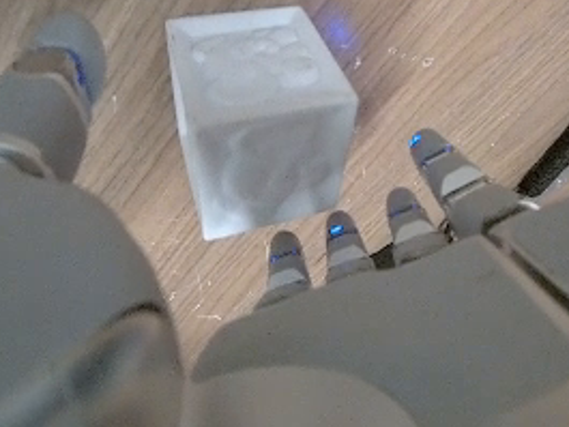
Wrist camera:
> For a two-finger grasp, how wide is the white cube?
Maybe 5.4 cm.
> What is the distance between the camera and the white cube?
Roughly 14.0 cm from the viewpoint.
